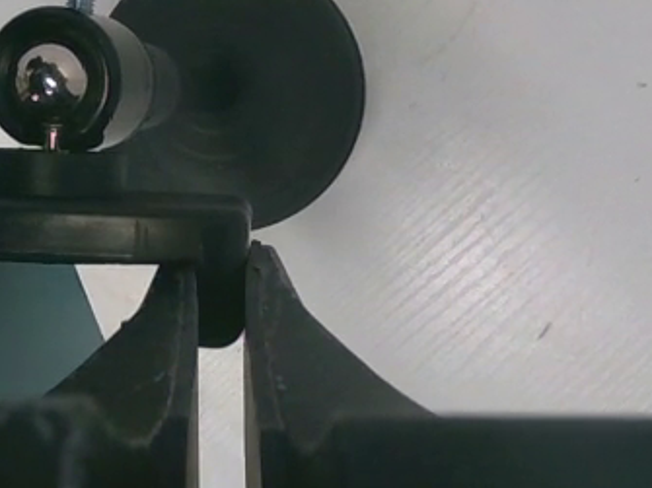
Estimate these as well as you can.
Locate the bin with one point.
I can't see the bin here.
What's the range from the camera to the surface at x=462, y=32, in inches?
11.8 in
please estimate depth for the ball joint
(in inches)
5.4 in
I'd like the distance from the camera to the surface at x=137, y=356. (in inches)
3.6 in
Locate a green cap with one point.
I can't spot any green cap.
